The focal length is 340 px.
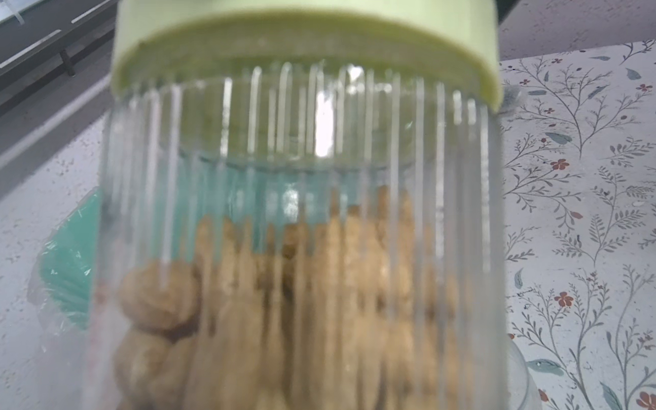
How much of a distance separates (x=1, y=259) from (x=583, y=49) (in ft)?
3.013

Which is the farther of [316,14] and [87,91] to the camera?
[87,91]

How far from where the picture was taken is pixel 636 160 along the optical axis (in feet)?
1.418

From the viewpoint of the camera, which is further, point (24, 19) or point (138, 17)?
point (24, 19)

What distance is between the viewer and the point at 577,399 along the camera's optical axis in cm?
30.1

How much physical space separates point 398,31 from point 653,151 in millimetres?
525

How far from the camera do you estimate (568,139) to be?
48.7 cm

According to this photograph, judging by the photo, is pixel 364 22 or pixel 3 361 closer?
pixel 364 22

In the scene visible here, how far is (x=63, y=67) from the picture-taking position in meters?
0.330

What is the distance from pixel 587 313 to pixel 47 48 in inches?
22.17

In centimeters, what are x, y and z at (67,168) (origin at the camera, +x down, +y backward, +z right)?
(-4.5, -40.4, -33.5)

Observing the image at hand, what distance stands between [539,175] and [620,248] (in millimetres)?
121

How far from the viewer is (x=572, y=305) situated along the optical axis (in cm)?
35.0

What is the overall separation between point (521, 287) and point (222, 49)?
1.318ft

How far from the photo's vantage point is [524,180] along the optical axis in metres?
0.466

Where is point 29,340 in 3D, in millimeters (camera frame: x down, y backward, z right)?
(153, -378, -361)

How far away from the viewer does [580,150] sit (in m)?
0.469

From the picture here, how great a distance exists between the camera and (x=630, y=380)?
29.9 cm

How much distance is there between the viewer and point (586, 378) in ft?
1.011

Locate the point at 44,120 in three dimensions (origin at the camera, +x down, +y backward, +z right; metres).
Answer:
(-0.097, -0.382, -0.347)

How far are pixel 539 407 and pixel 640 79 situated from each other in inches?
18.03

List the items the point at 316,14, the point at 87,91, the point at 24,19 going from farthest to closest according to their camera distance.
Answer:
the point at 87,91 → the point at 24,19 → the point at 316,14

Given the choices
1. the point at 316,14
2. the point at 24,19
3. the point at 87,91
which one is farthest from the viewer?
the point at 87,91
